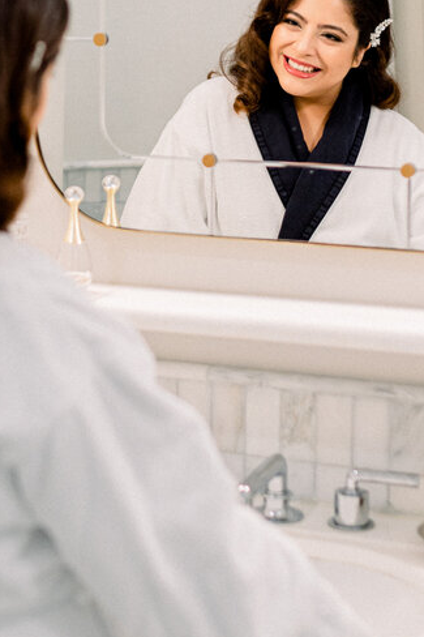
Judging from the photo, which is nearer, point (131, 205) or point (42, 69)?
point (42, 69)

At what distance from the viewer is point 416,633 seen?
147 cm

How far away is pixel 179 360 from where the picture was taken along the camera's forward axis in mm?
1748

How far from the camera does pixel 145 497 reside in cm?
96

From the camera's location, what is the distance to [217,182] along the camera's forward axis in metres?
1.68

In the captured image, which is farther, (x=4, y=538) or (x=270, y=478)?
(x=270, y=478)

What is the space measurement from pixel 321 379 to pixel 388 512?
7.4 inches

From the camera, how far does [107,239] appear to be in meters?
1.78

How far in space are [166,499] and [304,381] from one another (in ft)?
2.41

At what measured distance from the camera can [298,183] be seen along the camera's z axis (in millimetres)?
1640

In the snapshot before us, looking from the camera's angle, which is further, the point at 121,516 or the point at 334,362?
the point at 334,362

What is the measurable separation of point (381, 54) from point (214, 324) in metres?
0.39

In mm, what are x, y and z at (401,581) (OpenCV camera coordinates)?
(215, 298, 1533)

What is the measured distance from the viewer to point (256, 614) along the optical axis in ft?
3.25

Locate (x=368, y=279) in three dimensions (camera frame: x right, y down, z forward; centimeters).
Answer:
(20, -5, 166)

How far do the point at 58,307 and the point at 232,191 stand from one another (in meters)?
0.77

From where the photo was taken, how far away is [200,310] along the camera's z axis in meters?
1.64

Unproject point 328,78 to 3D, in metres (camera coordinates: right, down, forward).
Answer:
(0.14, -0.29, 1.58)

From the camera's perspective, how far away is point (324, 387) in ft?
5.49

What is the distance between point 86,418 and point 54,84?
93 centimetres

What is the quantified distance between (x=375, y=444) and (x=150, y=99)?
0.53 metres
